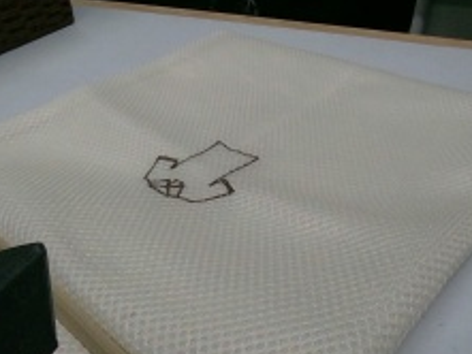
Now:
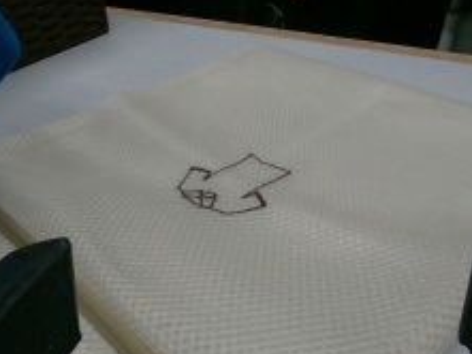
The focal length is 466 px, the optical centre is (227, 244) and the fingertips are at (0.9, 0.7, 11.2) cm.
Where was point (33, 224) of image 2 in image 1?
out of view
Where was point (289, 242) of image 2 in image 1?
[256, 227]
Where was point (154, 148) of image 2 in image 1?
[121, 138]
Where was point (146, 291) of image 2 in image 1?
[111, 282]
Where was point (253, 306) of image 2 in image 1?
[219, 292]
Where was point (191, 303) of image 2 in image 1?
[156, 293]
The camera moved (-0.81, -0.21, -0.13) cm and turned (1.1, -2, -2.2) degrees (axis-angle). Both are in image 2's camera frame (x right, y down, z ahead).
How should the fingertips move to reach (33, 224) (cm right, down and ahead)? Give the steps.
Match in image 1: out of view, so can't triangulate
Depth by eye ≈ 25.1 cm
Right of the camera = (x - centre x) × depth / focal length = (33 - 227) × 25.1 / 466 = -10.4 cm
Down from the camera = (y - centre y) × depth / focal length = (224 - 244) × 25.1 / 466 = -1.1 cm
From the fingertips = (right, down, depth) - fingertips = (-10.4, -1.1, 25.1) - (0.9, 0.7, 11.2) = (-11.3, -1.8, 13.9) cm
Is that point where the fingertips would close? no
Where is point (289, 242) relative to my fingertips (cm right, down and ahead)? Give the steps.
Match in image 1: (256, 227)
Lens distortion: small
Corrected for the turn = (256, 227) rotated by (-1.1, 2, 2.2) degrees = (273, 237)
Disparity in x = 273 - 289 = -16 px
Pixels from centre = 273 - 227 = 46 px
Depth = (focal length × move right - pixels from centre × move ahead) / disparity = (466 × (-0.81) - 46 × (-0.13)) / (-16) = (-377.46 - (-5.98)) / (-16) = -371.48 / (-16) = 23.2 cm
Right of the camera = (x - centre x) × depth / focal length = (289 - 227) × 23.2 / 466 = 3.1 cm
Down from the camera = (y - centre y) × depth / focal length = (242 - 244) × 23.2 / 466 = -0.1 cm
From the fingertips = (right, down, depth) - fingertips = (3.1, -0.1, 23.2) - (0.9, 0.7, 11.2) = (2.2, -0.8, 12.0) cm
Is that point where the fingertips would close? no
